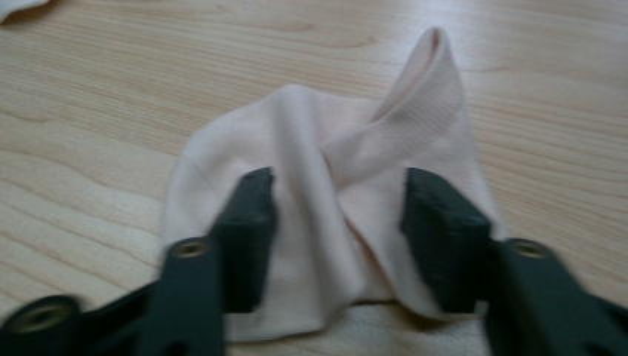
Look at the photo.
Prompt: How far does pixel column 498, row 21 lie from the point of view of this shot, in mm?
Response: Pixel column 498, row 21 sits 172 mm from the camera.

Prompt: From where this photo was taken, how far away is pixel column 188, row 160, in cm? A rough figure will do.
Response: Pixel column 188, row 160 is at a depth of 10 cm.

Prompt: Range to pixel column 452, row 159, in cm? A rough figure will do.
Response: Along the camera's viewing axis, pixel column 452, row 159 is 10 cm out.

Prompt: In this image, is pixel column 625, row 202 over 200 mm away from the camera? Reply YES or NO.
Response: NO

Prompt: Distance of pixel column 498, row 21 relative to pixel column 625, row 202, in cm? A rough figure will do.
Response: The distance separating pixel column 625, row 202 and pixel column 498, row 21 is roughly 11 cm.

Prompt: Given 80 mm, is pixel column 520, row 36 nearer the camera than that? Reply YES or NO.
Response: NO

